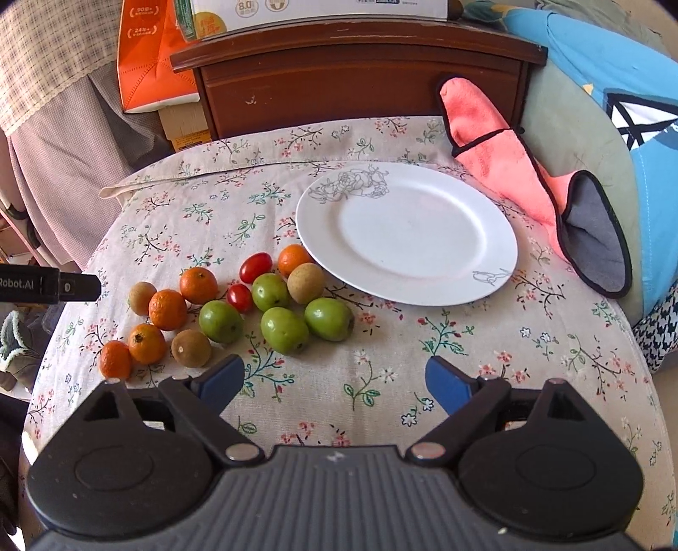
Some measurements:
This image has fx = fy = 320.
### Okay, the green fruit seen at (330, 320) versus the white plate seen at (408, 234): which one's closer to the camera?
The green fruit, I think.

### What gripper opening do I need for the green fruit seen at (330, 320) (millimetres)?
About 34mm across.

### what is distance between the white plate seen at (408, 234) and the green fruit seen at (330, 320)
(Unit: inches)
Roughly 4.8in in a straight line.

